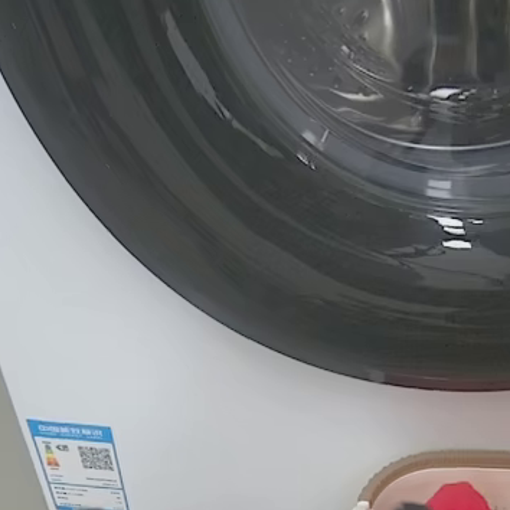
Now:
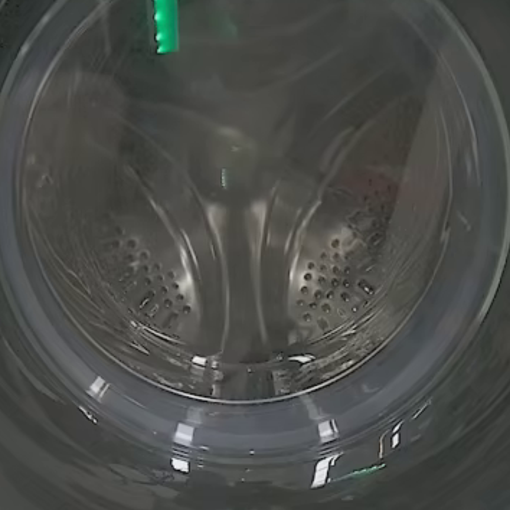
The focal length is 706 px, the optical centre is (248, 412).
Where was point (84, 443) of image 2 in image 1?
[296, 214]
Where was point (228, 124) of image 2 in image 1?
out of view
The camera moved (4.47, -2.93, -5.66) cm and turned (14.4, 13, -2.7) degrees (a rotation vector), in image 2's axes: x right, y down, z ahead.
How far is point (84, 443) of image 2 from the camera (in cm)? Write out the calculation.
Match in image 1: (296, 214)
Lens distortion: small
With the camera's turn undone = (296, 214) rotated by (-14.4, -13, 2.7) degrees = (140, 395)
Shift in x = 140 - 84 = 56 px
Pixels from centre = 140 - 248 = -108 px
Depth = (focal length * move right - pixels from centre * move ahead) / shift = (706 * 4.47 - (-108) * (-5.66)) / 56 = (3155.82 - 611.28) / 56 = 2544.54 / 56 = 45.4 cm
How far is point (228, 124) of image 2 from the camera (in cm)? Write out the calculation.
Match in image 1: out of view, so can't triangulate
Depth by eye ≈ 39.9 cm
